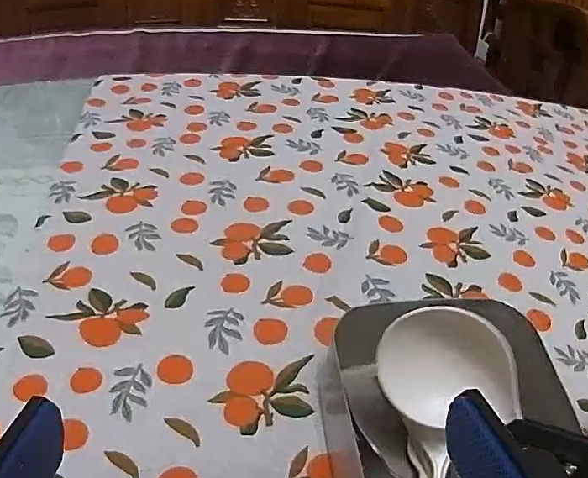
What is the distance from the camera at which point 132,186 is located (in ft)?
1.418

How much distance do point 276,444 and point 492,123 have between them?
0.508m

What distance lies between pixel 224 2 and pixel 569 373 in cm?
113.2

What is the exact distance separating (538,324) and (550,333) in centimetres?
1.1

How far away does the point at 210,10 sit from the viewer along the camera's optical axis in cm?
116.4

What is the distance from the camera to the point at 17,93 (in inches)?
22.58

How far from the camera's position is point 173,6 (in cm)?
114.7

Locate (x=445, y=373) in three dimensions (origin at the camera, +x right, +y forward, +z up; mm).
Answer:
(75, 239, -65)

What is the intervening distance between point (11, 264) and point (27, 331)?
0.252ft

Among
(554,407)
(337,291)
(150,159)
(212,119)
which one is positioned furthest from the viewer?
(212,119)

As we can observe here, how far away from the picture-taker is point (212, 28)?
1133 mm

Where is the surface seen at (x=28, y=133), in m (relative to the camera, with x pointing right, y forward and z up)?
(-0.284, 0.497, 0.117)

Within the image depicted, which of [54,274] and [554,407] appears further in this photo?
[54,274]

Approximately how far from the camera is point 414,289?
36.7cm

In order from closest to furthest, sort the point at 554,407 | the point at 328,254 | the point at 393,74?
the point at 554,407
the point at 328,254
the point at 393,74

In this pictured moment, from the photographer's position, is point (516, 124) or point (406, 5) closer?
point (516, 124)

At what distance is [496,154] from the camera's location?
1.799ft

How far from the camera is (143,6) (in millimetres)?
1138

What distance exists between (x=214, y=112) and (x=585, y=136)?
1.650ft

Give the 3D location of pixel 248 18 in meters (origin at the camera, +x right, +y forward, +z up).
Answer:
(-0.105, 1.180, 0.541)

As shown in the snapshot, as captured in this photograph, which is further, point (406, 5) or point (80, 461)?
point (406, 5)

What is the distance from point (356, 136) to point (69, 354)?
367mm

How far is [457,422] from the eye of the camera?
0.373ft
